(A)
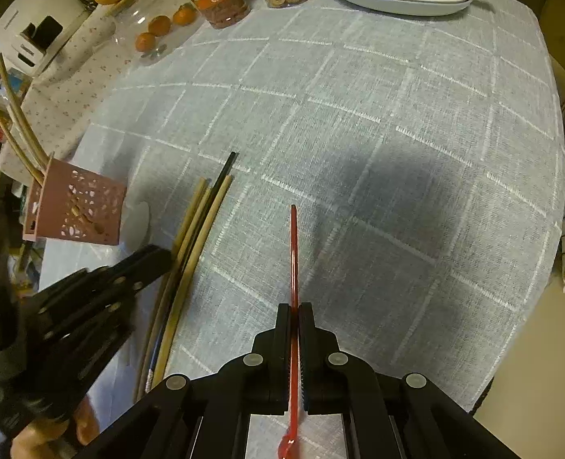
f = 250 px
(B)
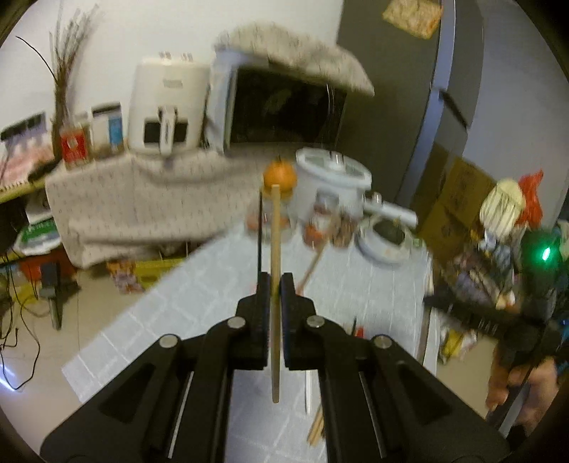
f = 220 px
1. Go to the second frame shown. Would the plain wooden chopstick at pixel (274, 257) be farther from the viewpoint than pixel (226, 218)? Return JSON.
{"value": false}
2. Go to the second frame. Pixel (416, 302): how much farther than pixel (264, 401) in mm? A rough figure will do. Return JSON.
{"value_mm": 203}
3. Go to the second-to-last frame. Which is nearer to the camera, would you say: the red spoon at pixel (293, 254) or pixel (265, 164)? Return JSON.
{"value": "red spoon at pixel (293, 254)"}
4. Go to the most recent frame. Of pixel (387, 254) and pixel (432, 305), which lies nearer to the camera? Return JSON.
{"value": "pixel (432, 305)"}
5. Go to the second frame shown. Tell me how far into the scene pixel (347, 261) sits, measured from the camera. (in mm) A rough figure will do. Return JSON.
{"value_mm": 548}
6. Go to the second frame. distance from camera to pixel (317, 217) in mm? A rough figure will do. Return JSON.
{"value_mm": 519}
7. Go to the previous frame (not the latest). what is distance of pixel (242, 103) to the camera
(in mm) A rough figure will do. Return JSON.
{"value_mm": 197}
